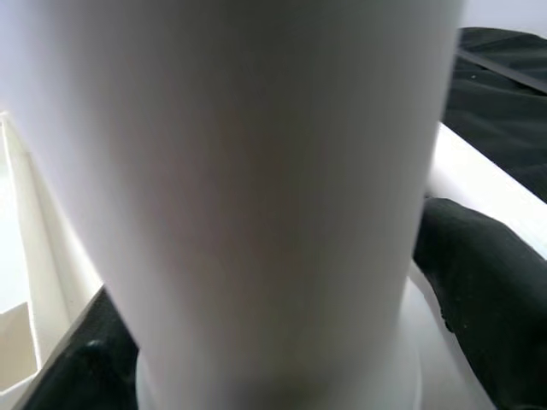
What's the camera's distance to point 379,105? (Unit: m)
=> About 0.052 metres
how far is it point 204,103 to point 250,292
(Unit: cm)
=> About 3.1 centimetres
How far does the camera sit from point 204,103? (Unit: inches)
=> About 1.8 inches
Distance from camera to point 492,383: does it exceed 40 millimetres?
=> Yes
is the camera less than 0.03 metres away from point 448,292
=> No
